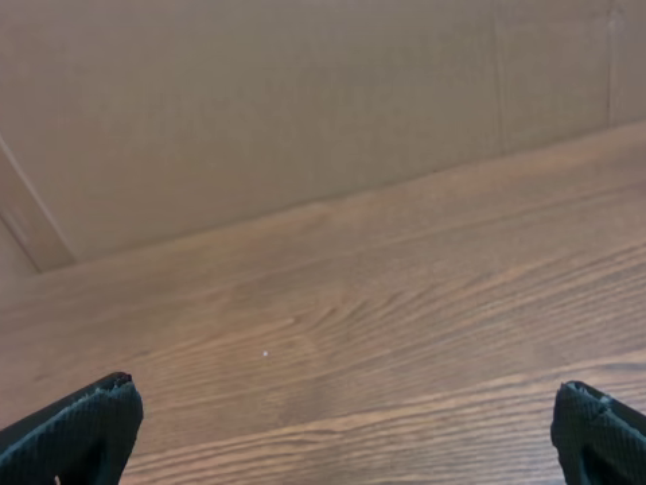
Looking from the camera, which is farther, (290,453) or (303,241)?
(303,241)

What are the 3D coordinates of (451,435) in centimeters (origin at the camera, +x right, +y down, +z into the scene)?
(7.9, 11.9, 26.4)

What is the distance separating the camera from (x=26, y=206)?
2.263ft

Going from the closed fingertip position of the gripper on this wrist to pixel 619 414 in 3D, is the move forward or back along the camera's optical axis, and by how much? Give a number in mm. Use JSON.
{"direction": "back", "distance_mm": 23}

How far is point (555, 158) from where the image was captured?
544 millimetres

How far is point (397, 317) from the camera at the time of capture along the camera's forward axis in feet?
1.227

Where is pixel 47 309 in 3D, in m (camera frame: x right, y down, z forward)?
(-0.360, 0.087, 0.591)

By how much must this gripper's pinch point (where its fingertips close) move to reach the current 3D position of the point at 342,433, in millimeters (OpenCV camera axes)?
(8, 93, 195)

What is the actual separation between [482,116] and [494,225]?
195mm

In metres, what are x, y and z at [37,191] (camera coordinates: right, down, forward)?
(-0.426, -0.075, 0.675)

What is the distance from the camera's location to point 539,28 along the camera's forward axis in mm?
518

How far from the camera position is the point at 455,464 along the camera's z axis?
0.814ft

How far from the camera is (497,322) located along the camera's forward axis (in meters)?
0.333

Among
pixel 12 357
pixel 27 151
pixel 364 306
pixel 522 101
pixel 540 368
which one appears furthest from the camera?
pixel 27 151

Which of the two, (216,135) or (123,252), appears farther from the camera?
(123,252)

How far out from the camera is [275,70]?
0.559 m

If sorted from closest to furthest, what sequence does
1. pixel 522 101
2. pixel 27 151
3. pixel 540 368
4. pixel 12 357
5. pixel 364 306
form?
pixel 540 368 < pixel 364 306 < pixel 12 357 < pixel 522 101 < pixel 27 151

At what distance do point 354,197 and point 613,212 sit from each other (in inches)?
12.46

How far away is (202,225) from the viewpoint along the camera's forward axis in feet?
2.225

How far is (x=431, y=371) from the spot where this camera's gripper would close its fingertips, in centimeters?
23.7

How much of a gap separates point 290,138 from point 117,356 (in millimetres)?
339

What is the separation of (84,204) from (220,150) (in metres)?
0.236

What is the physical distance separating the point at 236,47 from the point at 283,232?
23.8 cm

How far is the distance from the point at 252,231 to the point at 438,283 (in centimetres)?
30.6

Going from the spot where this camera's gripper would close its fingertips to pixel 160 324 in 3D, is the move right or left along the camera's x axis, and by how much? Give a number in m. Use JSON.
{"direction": "left", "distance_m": 0.177}

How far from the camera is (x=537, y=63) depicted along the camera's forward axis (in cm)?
53.8
